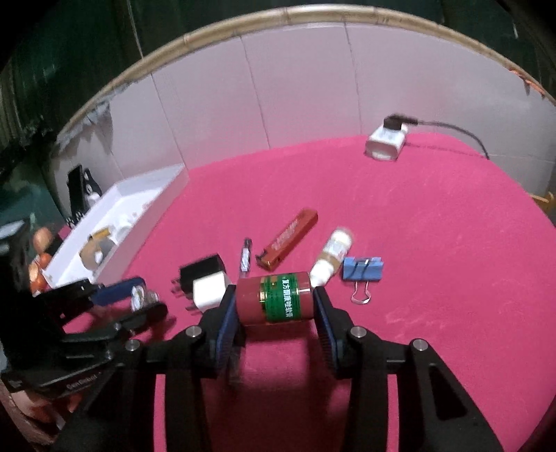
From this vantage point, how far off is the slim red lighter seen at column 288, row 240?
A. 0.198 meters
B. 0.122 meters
A. 0.198 meters
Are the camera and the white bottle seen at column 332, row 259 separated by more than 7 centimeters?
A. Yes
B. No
A. Yes
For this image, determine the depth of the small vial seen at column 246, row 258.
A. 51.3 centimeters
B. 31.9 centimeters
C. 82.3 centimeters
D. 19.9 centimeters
D. 19.9 centimeters
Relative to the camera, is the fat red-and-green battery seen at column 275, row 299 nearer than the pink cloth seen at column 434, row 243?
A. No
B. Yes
B. Yes
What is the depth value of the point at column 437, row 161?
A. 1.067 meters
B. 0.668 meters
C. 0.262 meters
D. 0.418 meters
C. 0.262 meters
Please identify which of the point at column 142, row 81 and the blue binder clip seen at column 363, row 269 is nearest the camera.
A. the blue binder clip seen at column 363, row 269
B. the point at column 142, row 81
A. the blue binder clip seen at column 363, row 269
